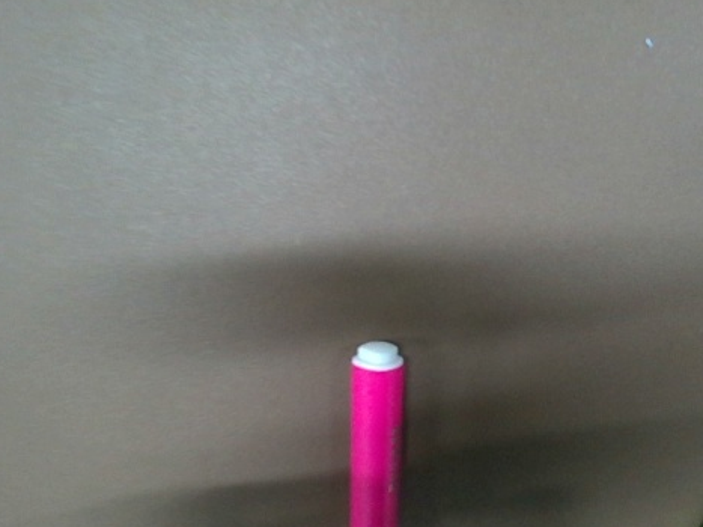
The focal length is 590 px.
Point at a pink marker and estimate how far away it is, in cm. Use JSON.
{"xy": [377, 366], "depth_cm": 16.5}
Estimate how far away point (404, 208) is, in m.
0.163
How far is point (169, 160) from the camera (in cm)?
15.2
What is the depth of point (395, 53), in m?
0.151
